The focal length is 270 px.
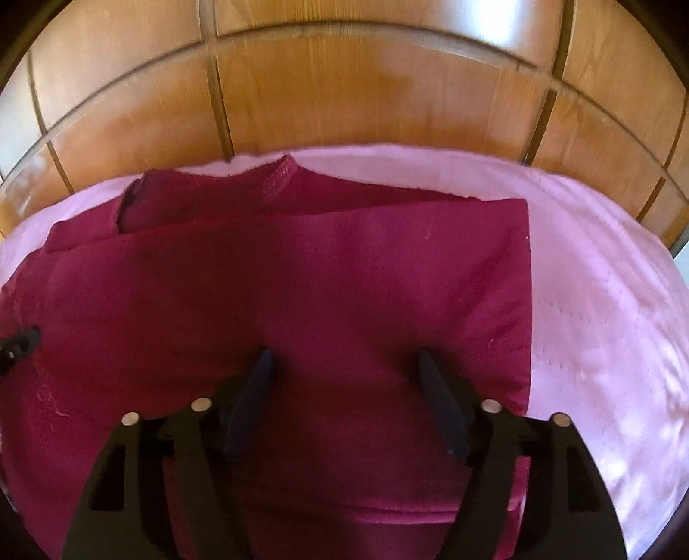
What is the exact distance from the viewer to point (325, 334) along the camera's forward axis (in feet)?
0.373

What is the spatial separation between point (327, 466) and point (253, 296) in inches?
3.24

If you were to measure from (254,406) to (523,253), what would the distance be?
0.516 ft

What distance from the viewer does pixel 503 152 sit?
0.954 ft

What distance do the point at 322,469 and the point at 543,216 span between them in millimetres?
243

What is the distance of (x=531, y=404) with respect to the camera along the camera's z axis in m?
0.095

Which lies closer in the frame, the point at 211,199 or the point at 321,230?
the point at 321,230

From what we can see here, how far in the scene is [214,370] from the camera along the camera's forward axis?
102 mm

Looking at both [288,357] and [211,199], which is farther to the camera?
[211,199]

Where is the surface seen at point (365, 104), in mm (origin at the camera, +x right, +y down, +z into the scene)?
(26, -220, 264)

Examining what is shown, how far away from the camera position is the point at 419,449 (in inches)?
3.44

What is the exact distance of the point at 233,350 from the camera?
0.108 m

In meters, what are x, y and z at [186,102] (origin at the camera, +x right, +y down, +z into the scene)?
(-0.209, -0.243, 0.238)

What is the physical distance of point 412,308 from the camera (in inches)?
4.68

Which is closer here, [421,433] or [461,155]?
[421,433]

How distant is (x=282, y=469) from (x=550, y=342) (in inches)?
5.85

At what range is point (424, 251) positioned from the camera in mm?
127
